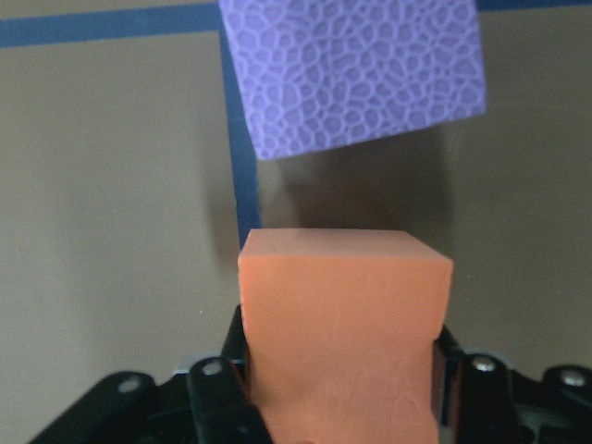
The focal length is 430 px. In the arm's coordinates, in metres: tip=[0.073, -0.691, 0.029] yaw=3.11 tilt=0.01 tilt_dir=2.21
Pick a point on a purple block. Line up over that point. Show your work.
Purple block: at (351, 74)
Going straight down, the gripper lands at: (334, 325)
Offset right in the image: about 0.002 m
Offset up in the image: about 0.083 m
Image right, in the arm's axes = (cos(yaw), sin(yaw)) = (cos(3.11), sin(3.11)) = (-1.000, 0.032)
Image up, in the arm's axes = (-sin(yaw), cos(yaw)) = (-0.032, -1.000)
Move = offset right * image right + offset up * image up = 0.002 * (-1.000, 0.032) + 0.083 * (-0.032, -1.000) = (-0.005, -0.083) m
New position = tip + move = (0.073, -0.691) + (-0.005, -0.083) = (0.068, -0.774) m
Distance to move = sqrt((-0.005)^2 + (-0.083)^2) = 0.083 m
Lined up to begin with (within 0.02 m)? 0.083 >= 0.02, so no
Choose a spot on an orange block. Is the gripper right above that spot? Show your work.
Orange block: at (342, 287)
Going straight down, the gripper lands at: (334, 325)
Offset right in the image: about 0.001 m
Offset up in the image: about 0.026 m
Image right, in the arm's axes = (cos(yaw), sin(yaw)) = (cos(3.11), sin(3.11)) = (-1.000, 0.032)
Image up, in the arm's axes = (-sin(yaw), cos(yaw)) = (-0.032, -1.000)
Move = offset right * image right + offset up * image up = 0.001 * (-1.000, 0.032) + 0.026 * (-0.032, -1.000) = (-0.002, -0.026) m
New position = tip + move = (0.073, -0.691) + (-0.002, -0.026) = (0.071, -0.717) m
Distance to move = sqrt((-0.002)^2 + (-0.026)^2) = 0.026 m
Lined up (within 0.02 m)? 0.026 >= 0.02, so no
